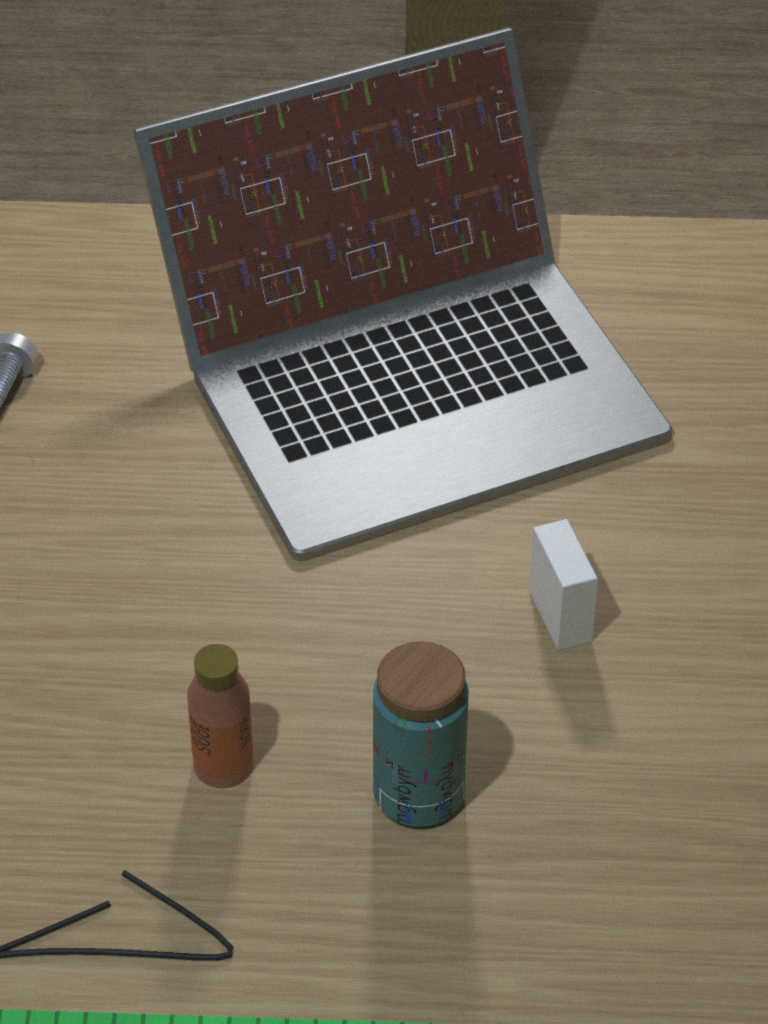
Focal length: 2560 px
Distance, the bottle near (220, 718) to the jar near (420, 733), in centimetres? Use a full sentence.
The distance of the bottle near (220, 718) from the jar near (420, 733) is about 14 centimeters.
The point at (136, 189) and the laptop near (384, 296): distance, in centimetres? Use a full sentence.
The distance separating the point at (136, 189) and the laptop near (384, 296) is roughly 162 centimeters.
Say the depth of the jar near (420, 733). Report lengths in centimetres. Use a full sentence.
The camera sees the jar near (420, 733) at a depth of 171 centimeters.
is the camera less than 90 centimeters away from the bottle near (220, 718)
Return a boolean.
false
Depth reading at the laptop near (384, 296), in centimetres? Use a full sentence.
In camera coordinates, the laptop near (384, 296) has a depth of 213 centimeters.
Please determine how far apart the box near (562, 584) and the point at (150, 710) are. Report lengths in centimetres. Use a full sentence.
Between the box near (562, 584) and the point at (150, 710), the distance is 31 centimeters.
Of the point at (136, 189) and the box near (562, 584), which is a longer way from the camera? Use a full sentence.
Between the point at (136, 189) and the box near (562, 584), the one lying at greater depth is the point at (136, 189).
